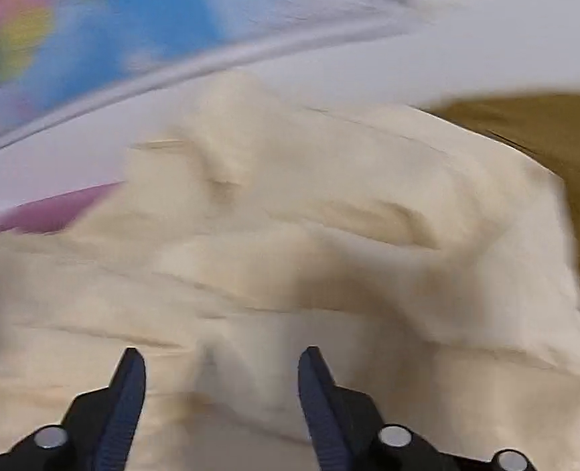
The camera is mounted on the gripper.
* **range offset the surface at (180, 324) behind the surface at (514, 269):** 77 millimeters
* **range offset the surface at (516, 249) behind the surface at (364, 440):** 85 millimeters
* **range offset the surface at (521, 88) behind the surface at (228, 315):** 81 millimeters
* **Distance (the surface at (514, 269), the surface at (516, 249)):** 11 millimeters
